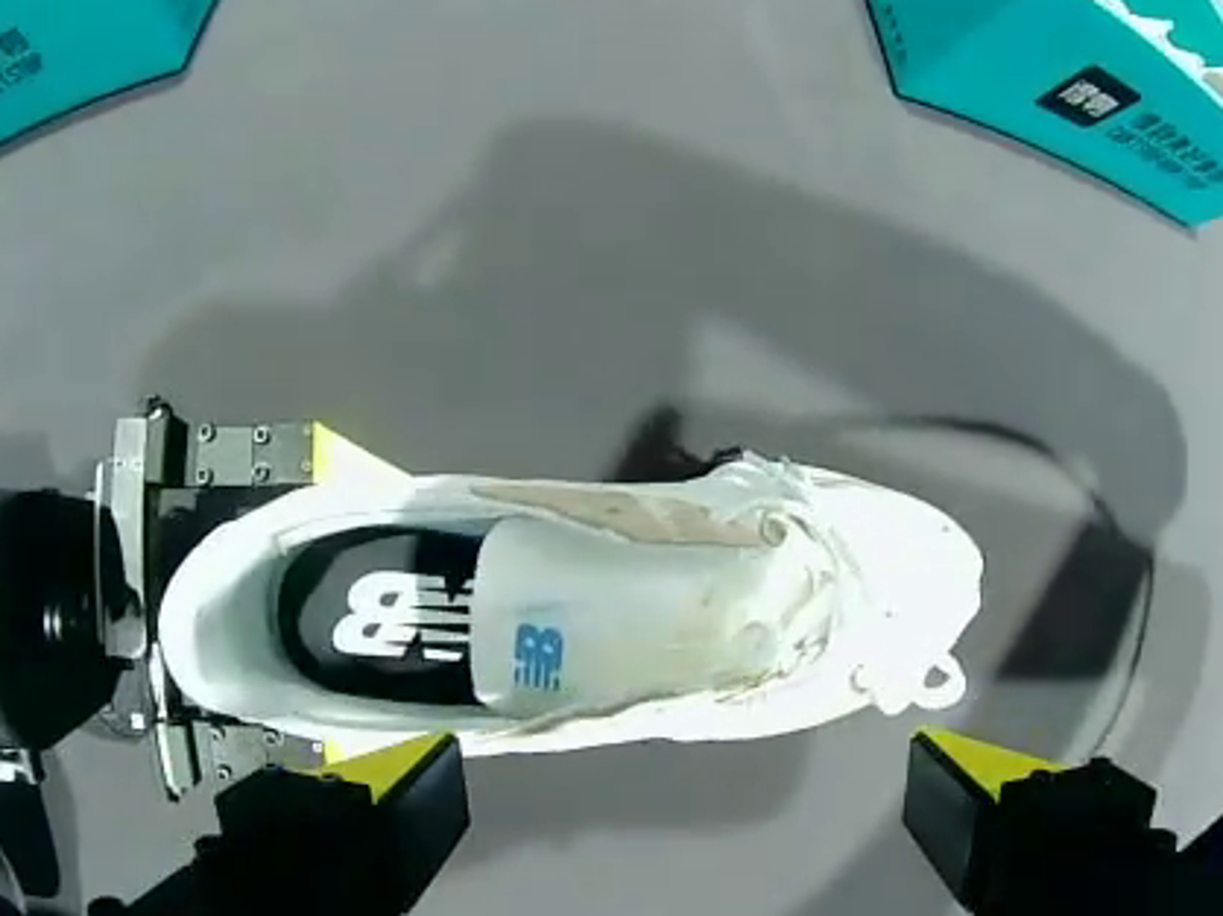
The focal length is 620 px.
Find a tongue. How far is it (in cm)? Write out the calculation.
Location: (583, 630)
Opposite edges: (471, 613), (777, 638)
Size in the image = √((777 − 471)² + (638 − 613)²) = 307 px
Real size ≈ 8.7 cm
Depth = focal length × real size ÷ size in the image = 620 × 8.7 ÷ 307 = 17.6 cm
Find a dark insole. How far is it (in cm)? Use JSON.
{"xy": [355, 613], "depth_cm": 18.4}
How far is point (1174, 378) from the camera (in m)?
0.368
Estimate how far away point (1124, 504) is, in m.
0.345
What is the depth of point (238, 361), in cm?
20.5
